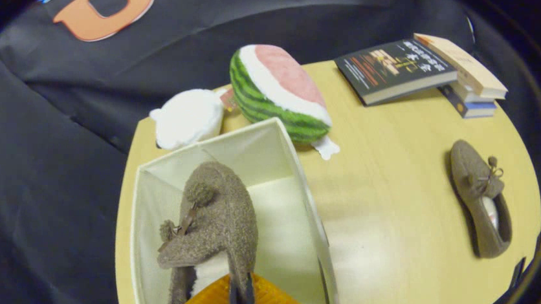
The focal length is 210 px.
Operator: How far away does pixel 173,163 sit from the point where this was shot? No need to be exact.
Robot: 25 centimetres from the camera.
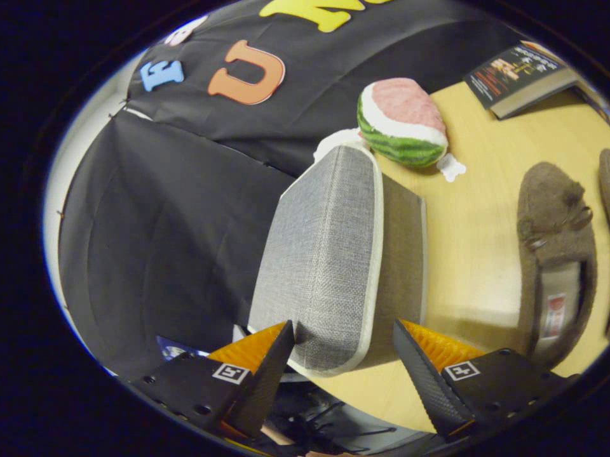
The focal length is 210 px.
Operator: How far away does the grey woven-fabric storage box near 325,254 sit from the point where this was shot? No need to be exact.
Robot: 16 centimetres from the camera.
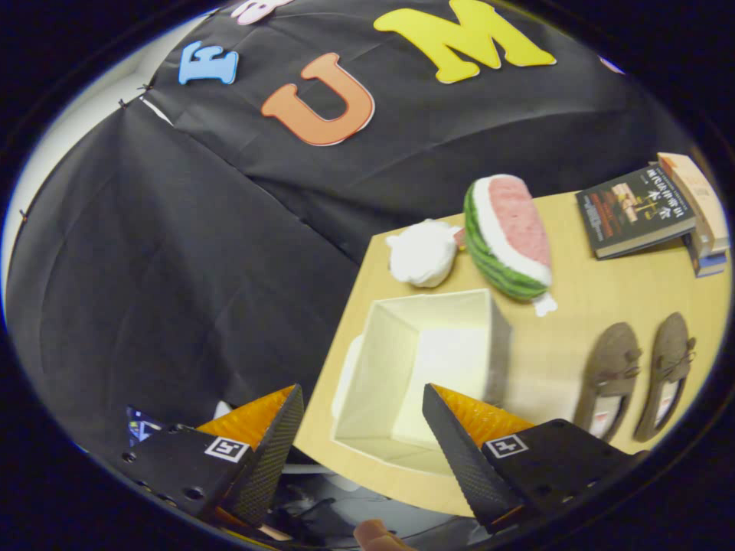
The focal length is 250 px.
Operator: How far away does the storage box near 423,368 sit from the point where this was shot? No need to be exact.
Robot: 45 centimetres from the camera.
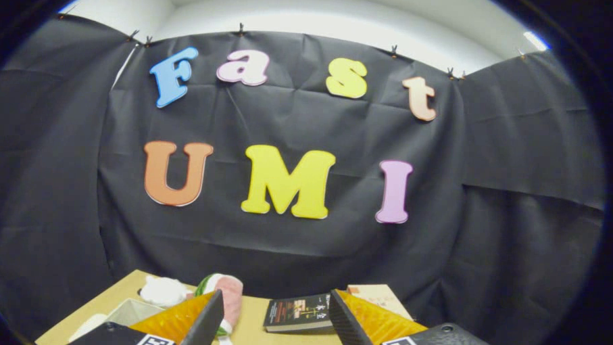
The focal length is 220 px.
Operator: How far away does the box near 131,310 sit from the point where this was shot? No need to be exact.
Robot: 30 centimetres from the camera.
